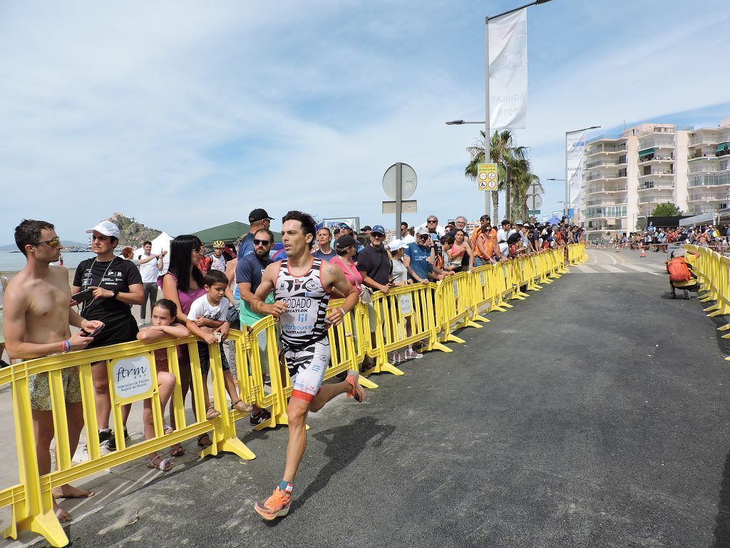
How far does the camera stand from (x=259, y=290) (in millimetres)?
3777

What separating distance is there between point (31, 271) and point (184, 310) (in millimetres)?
1344

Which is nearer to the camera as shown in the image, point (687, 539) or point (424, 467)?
point (687, 539)

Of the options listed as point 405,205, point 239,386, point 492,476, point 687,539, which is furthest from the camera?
point 405,205

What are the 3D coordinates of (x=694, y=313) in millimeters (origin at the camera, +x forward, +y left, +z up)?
(10547, -7056, -847)

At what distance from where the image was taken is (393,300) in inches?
290

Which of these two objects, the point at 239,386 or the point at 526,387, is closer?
the point at 239,386

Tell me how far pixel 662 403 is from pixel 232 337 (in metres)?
4.48

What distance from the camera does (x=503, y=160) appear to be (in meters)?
38.1

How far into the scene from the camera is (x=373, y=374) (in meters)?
6.85

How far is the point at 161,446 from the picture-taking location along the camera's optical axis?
388 centimetres

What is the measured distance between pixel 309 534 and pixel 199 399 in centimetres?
173

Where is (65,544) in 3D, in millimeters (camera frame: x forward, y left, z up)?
(3014, 1829, -1654)

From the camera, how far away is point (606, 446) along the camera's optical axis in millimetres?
4176

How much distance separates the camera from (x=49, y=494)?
3189 millimetres

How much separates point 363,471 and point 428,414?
140 centimetres

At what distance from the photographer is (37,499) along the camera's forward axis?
3129mm

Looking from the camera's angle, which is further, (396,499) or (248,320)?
(248,320)

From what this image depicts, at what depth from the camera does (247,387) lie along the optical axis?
4.60m

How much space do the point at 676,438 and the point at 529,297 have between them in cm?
1008

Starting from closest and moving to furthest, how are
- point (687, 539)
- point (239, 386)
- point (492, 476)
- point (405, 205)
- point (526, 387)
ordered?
1. point (687, 539)
2. point (492, 476)
3. point (239, 386)
4. point (526, 387)
5. point (405, 205)

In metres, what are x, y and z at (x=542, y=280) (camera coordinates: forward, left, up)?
(17.97, -6.46, -0.22)

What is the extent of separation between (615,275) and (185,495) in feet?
61.4
